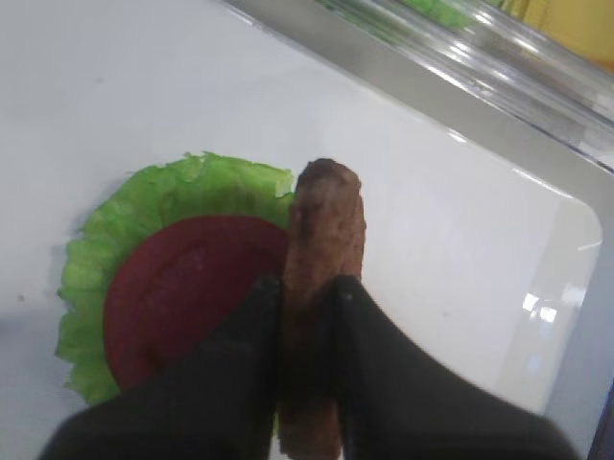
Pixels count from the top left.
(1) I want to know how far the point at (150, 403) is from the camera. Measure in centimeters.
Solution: Around 6 cm.
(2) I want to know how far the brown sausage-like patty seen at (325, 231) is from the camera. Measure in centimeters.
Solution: Around 11 cm.
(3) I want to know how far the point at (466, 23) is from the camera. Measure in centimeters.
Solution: Around 20 cm.
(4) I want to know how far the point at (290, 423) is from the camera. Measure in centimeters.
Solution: Around 11 cm.
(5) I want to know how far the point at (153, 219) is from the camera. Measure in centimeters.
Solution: Around 18 cm.
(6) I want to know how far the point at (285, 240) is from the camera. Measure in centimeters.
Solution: Around 18 cm.
